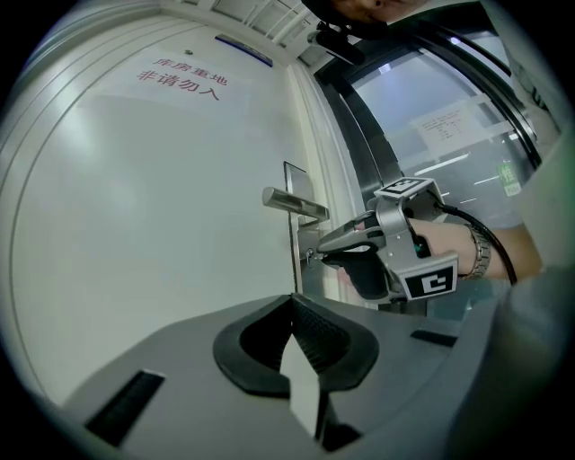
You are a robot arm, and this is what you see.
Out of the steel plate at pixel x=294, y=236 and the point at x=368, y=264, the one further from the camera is the steel plate at pixel x=294, y=236.
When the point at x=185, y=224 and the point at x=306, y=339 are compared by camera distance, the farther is the point at x=185, y=224.
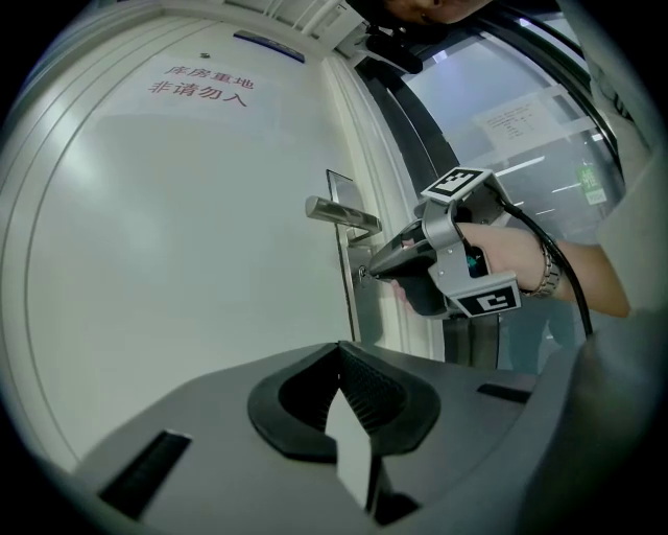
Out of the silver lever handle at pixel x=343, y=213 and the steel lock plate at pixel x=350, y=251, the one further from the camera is the steel lock plate.
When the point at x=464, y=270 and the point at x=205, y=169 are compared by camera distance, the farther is the point at x=205, y=169.
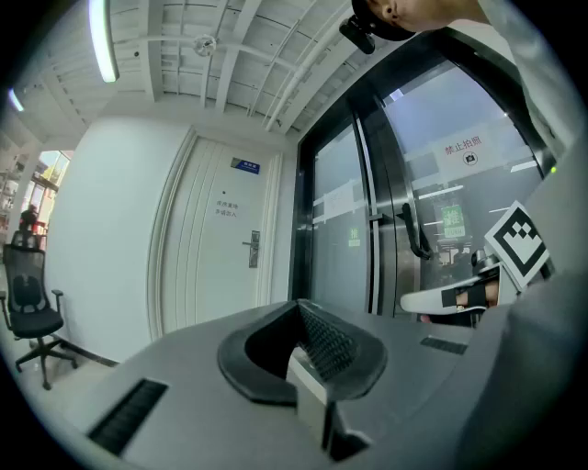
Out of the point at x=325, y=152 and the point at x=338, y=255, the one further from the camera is the point at x=325, y=152.
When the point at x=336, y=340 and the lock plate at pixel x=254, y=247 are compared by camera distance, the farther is the lock plate at pixel x=254, y=247.
